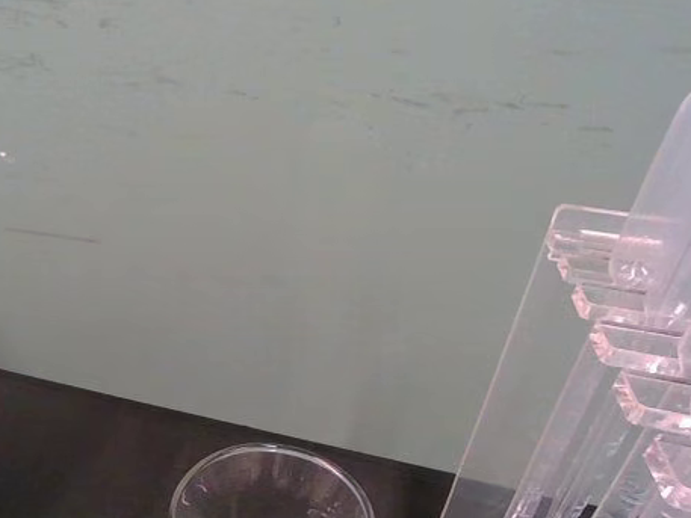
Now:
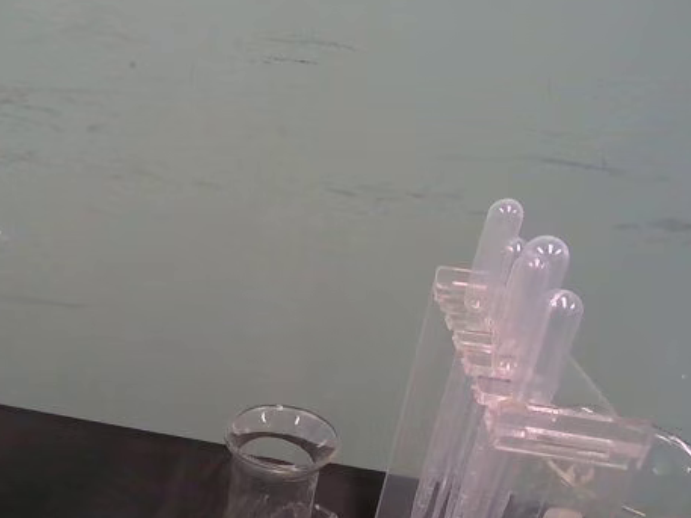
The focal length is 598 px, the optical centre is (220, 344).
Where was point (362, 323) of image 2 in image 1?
[427, 270]
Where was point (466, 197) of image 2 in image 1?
[579, 107]
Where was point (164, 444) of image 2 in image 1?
[166, 423]
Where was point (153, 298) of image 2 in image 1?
[179, 233]
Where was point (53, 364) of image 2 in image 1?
[71, 306]
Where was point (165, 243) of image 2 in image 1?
[192, 168]
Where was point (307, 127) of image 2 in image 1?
[370, 14]
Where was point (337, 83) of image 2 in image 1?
out of view
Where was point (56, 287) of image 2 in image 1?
[70, 219]
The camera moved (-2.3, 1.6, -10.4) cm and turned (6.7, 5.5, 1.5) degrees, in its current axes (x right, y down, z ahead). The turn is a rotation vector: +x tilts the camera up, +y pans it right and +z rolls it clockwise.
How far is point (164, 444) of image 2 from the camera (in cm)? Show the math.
Same point in image 1: (166, 423)
Lens distortion: small
With the camera's turn undone = (166, 423) rotated by (-6.7, -5.5, -1.5) degrees = (109, 499)
Disparity in x = 109 - 164 = -55 px
Pixels from centre = 109 - 220 = -111 px
Depth = (focal length * move right - pixels from centre * move ahead) / disparity = (598 * (-2.3) - (-111) * (-10.4)) / (-55) = (-1375.4 - 1154.4) / (-55) = -2529.8 / (-55) = 46.0 cm
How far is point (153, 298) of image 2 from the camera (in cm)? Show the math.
Same point in image 1: (179, 233)
Lens distortion: small
With the camera's turn undone = (179, 233) rotated by (-6.7, -5.5, -1.5) degrees = (120, 305)
Disparity in x = 120 - 153 = -33 px
Pixels from centre = 120 - 220 = -100 px
Depth = (focal length * move right - pixels from centre * move ahead) / disparity = (598 * (-2.3) - (-100) * (-10.4)) / (-33) = (-1375.4 - 1040) / (-33) = -2415.4 / (-33) = 73.2 cm
